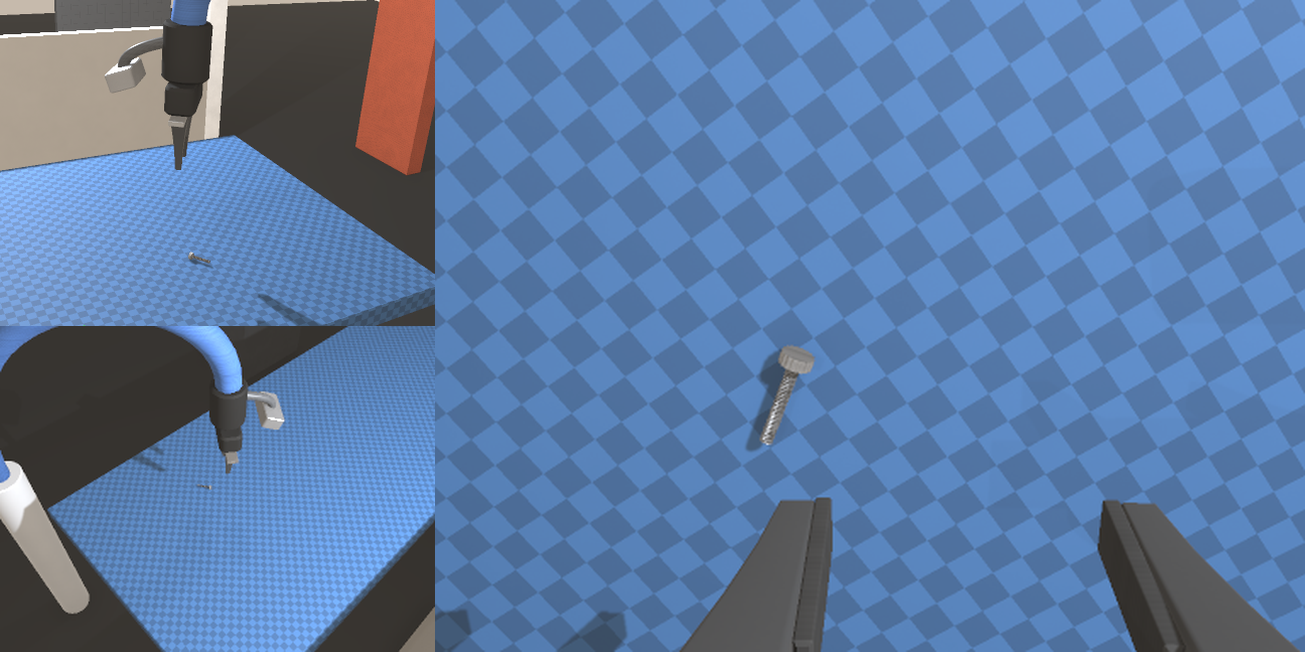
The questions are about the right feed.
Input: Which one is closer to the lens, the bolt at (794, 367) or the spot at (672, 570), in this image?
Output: the bolt at (794, 367)
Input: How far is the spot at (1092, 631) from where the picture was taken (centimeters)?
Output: ~26.7 cm
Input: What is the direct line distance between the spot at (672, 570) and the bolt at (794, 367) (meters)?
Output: ~0.085 m
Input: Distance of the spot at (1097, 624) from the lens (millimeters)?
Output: ~266 mm
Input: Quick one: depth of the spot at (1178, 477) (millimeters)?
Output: ~247 mm
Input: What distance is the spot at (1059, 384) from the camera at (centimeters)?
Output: ~23.9 cm
